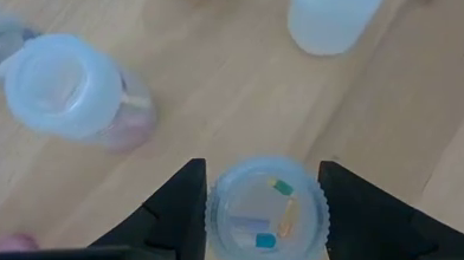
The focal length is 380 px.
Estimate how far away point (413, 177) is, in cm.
20.6
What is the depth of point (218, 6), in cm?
18.5
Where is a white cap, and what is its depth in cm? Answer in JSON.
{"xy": [64, 84], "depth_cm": 12.2}
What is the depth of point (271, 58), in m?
0.18
